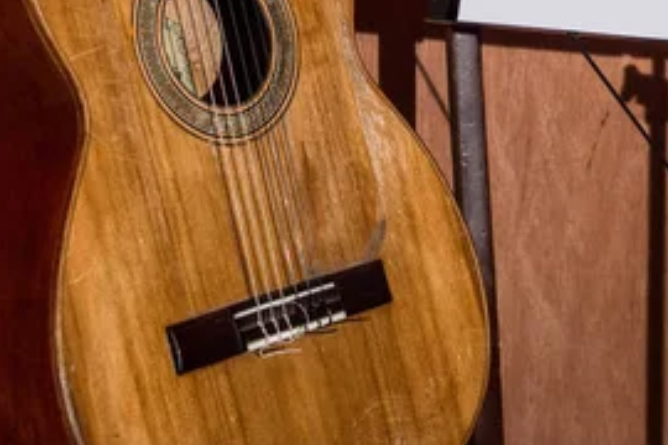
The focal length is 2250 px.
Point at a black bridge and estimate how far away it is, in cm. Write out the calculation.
Location: (278, 317)
Opposite edges: (171, 352), (387, 280)
Apparent span = √((387 - 171)² + (352 - 280)²) = 228 px
Real span ≈ 16.1 cm
Distance from the camera = focal length × real span / apparent span = 2250 × 16.1 / 228 = 158.9 cm
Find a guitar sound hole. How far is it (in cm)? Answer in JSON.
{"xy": [218, 50], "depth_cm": 163.8}
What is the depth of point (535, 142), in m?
2.076
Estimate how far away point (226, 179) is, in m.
1.593
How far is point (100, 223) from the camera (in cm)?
152.1
